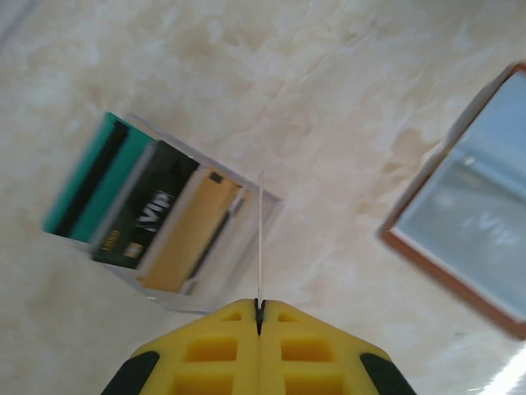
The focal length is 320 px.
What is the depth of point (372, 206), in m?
0.237
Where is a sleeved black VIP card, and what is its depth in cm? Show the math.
Pixel: (121, 244)
Endpoints: (109, 263), (178, 151)
Apparent size = √((178 − 109)² + (263 − 151)²) = 132 px
Real size ≈ 9.1 cm
Distance from the camera = focal length × real size ÷ apparent size = 320 × 9.1 ÷ 132 = 22.1 cm
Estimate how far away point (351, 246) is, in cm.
23.6
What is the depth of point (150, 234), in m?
0.235
